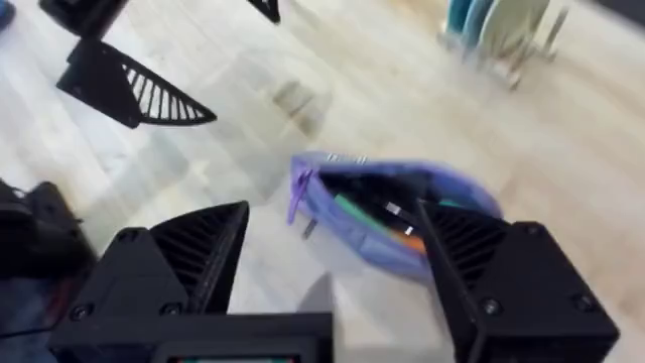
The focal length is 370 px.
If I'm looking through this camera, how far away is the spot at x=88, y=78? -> Roughly 26.8 cm.
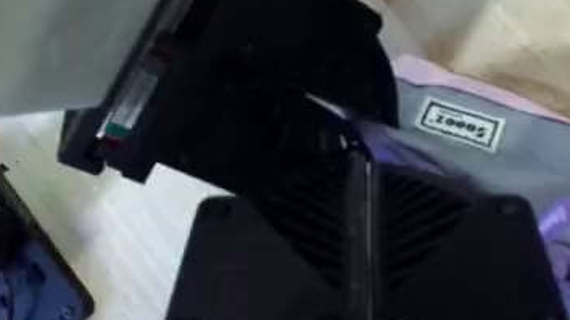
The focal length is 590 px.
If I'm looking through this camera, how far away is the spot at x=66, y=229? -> Roughly 44.0 cm.
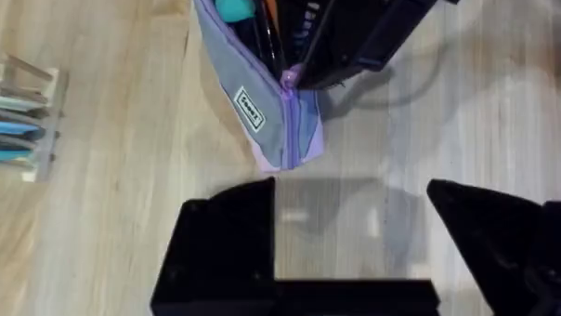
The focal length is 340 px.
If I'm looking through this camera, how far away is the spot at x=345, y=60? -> Roughly 18.7 cm.
